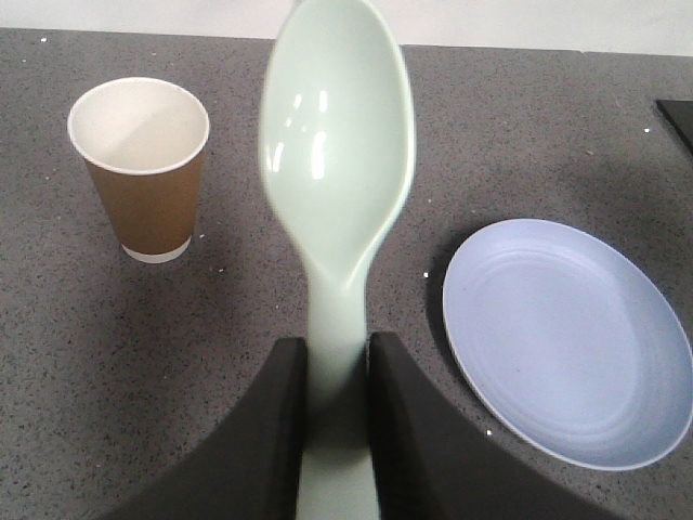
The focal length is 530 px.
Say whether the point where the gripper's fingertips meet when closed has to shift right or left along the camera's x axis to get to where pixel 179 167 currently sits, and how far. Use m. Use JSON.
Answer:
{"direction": "left", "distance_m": 0.100}

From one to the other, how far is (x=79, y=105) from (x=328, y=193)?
290 mm

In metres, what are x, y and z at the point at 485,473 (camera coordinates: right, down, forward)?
(0.019, 0.030, 0.069)

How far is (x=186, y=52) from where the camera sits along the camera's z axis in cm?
60.3

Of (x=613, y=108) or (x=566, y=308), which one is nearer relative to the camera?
(x=566, y=308)

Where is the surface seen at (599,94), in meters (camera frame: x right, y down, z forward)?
(0.343, -0.185, 0.706)

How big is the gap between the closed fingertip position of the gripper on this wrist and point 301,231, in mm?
33

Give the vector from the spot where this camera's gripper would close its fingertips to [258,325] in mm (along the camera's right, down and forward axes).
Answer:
(-63, 41, 309)

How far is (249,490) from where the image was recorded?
0.06 meters

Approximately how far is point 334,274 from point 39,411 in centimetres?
33.5

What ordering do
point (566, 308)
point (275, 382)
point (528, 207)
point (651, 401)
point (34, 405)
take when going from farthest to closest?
1. point (528, 207)
2. point (566, 308)
3. point (651, 401)
4. point (34, 405)
5. point (275, 382)

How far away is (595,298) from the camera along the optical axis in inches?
19.62

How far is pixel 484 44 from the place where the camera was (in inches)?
28.32

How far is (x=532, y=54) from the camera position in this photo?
2.395 feet

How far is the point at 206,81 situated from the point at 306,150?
491mm

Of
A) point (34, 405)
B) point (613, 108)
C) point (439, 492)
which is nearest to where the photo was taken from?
point (439, 492)

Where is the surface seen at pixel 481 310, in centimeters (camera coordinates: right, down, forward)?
(12.5, 6.4, 46.4)

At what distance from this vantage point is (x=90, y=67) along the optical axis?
559 mm

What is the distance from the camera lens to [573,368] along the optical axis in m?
0.45

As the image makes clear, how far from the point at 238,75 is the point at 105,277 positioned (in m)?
0.28

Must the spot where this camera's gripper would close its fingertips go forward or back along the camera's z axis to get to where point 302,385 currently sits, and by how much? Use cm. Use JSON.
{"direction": "back", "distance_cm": 2.1}

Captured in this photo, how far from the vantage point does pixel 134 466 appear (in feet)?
1.17

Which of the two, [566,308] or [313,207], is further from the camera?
[566,308]

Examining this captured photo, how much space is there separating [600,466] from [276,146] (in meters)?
0.38

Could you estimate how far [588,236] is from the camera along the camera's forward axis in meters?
0.51
